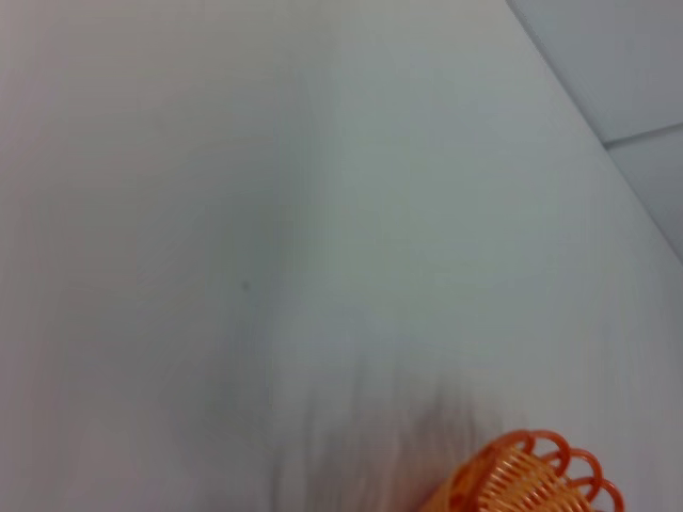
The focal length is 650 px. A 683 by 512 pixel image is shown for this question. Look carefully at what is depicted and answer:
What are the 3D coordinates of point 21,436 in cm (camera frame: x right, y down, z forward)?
(-6.2, 3.5, 13.1)

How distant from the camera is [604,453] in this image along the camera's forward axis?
40.2 cm

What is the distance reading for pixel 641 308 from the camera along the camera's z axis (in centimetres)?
53.7

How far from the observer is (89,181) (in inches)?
5.97

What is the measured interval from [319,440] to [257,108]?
104mm

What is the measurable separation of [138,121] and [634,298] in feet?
1.53

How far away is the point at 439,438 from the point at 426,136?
13.0 cm

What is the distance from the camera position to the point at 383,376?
23.2 cm

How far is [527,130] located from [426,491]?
0.785 feet

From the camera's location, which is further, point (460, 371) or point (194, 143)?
point (460, 371)

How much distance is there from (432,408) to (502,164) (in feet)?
0.51

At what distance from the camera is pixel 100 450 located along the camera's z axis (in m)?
0.14

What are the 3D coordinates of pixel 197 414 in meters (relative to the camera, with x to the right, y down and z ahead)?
(-0.034, 0.039, 0.165)

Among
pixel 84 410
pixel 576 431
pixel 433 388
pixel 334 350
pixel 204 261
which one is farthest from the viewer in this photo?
pixel 576 431

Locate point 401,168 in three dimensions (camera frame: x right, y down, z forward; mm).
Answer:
(28, -38, 267)

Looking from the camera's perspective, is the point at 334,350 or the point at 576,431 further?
the point at 576,431

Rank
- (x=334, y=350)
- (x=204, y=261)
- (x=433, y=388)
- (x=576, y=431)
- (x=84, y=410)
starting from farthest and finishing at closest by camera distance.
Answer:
(x=576, y=431), (x=433, y=388), (x=334, y=350), (x=204, y=261), (x=84, y=410)

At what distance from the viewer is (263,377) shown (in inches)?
7.29

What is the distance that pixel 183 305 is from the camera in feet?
0.55

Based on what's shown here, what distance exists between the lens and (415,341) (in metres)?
0.25

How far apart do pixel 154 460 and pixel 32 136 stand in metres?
0.08

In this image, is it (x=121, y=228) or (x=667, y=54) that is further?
(x=667, y=54)

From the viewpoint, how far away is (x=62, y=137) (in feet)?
0.49
